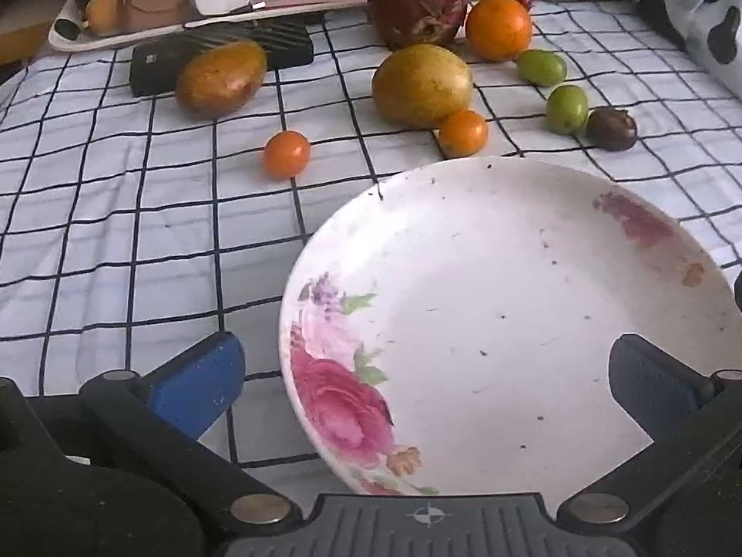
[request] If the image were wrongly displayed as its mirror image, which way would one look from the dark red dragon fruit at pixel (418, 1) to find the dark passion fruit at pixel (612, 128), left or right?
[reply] left
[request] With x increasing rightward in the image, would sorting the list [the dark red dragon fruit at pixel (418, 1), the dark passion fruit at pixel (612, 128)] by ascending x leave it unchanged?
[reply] yes
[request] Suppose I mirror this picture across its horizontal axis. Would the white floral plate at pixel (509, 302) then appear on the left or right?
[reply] right
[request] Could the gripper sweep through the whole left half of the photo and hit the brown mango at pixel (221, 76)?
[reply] yes
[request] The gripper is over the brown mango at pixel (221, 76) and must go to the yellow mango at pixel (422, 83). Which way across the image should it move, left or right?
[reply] right
